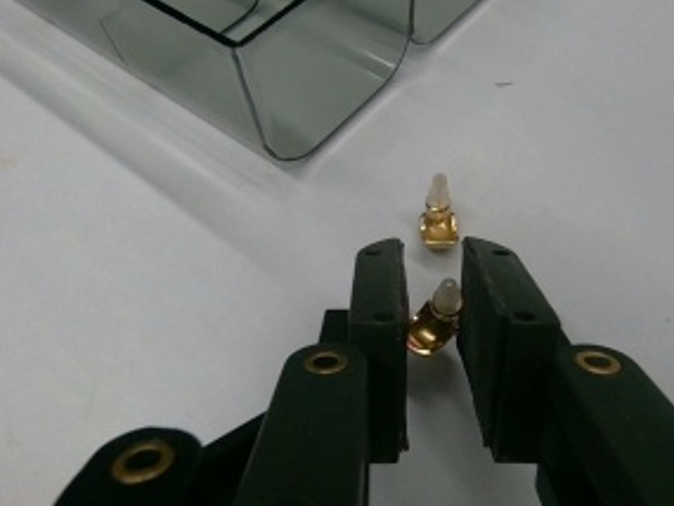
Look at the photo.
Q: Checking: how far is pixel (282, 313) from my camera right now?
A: 126 mm
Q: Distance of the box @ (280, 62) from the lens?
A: 117 mm
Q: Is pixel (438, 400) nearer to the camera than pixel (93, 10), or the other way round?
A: pixel (438, 400)
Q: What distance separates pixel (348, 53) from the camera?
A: 135 mm
